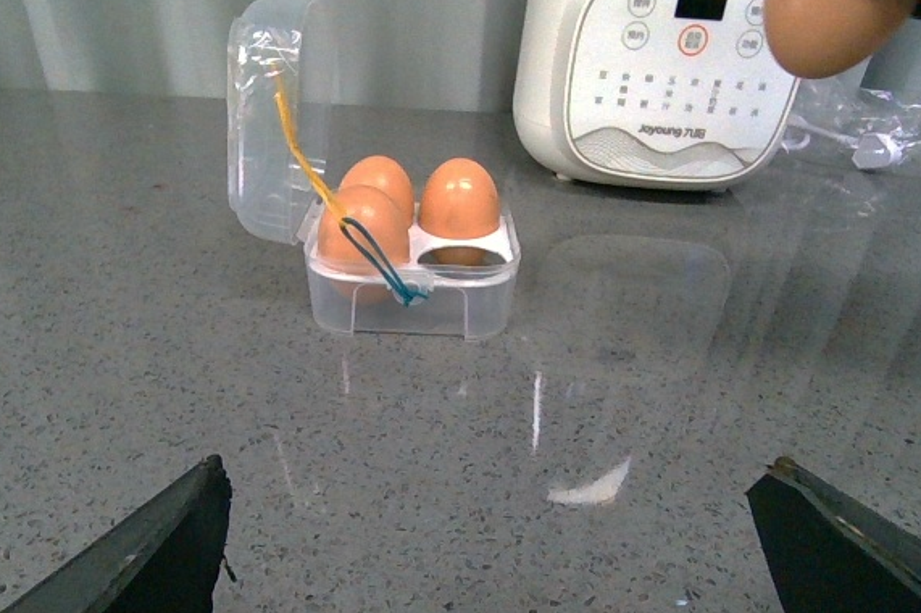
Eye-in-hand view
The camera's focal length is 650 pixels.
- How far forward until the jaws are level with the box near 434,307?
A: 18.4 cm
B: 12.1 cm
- A
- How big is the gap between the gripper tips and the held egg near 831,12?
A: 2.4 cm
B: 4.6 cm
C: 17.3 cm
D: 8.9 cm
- C
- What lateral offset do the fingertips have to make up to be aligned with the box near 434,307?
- 0.8 cm left.
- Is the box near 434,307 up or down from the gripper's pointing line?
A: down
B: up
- A
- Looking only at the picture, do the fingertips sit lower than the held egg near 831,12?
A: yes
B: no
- A
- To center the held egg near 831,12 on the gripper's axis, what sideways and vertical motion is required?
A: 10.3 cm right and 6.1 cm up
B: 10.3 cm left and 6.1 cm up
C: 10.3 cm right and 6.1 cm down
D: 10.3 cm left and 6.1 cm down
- A
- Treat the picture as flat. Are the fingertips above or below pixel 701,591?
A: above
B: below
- A
